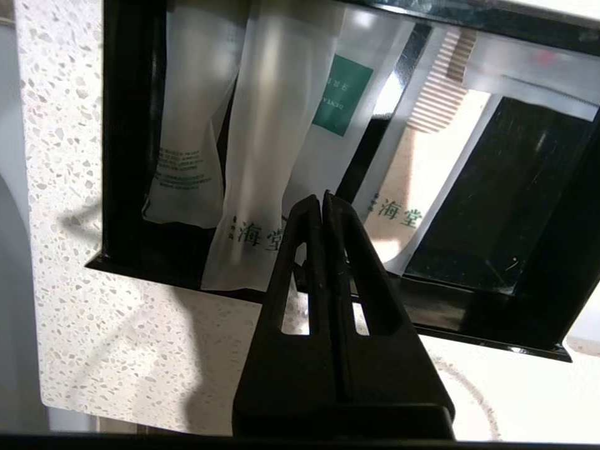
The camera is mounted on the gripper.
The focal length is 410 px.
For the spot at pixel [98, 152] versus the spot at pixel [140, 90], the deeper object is the spot at pixel [98, 152].
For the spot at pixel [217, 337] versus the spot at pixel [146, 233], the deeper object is the spot at pixel [217, 337].
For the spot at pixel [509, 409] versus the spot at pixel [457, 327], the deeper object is the spot at pixel [509, 409].
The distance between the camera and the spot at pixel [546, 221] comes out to 19.6 cm.
